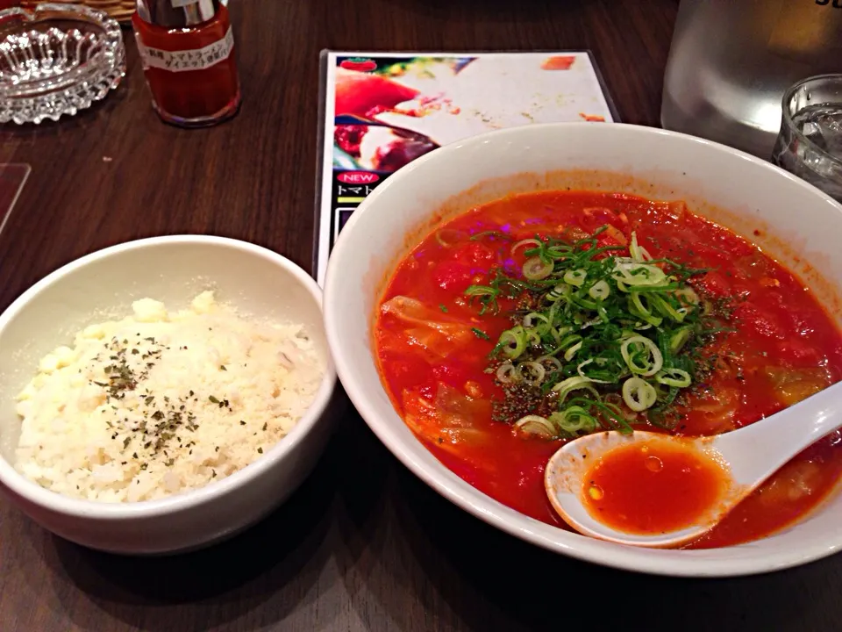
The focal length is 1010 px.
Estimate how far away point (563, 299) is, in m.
0.37
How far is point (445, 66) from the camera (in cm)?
57.2
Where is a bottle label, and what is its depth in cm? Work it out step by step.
Position in the image: (188, 55)
Edge pixels: (143, 61), (233, 48)
Size in pixels = sqrt((233 - 143)^2 + (61 - 48)^2) = 91 px
Real size: about 4.4 cm
Distance from the camera = focal length * real size / size in pixels = 1010 * 4.4 / 91 = 48.8 cm
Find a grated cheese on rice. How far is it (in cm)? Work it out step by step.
Position in the image: (162, 402)
Edge pixels: (17, 447), (317, 357)
Size in pixels = sqrt((317 - 17)^2 + (447 - 357)^2) = 313 px
Real size: about 11.1 cm
Distance from the camera = focal length * real size / size in pixels = 1010 * 11.1 / 313 = 35.8 cm
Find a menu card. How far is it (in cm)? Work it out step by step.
Position in the image: (432, 114)
Edge pixels: (322, 151), (593, 61)
Size in pixels = sqrt((593 - 322)^2 + (151 - 61)^2) = 286 px
Real size: about 15.3 cm
Distance from the camera = focal length * real size / size in pixels = 1010 * 15.3 / 286 = 54.0 cm
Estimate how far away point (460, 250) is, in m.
0.42
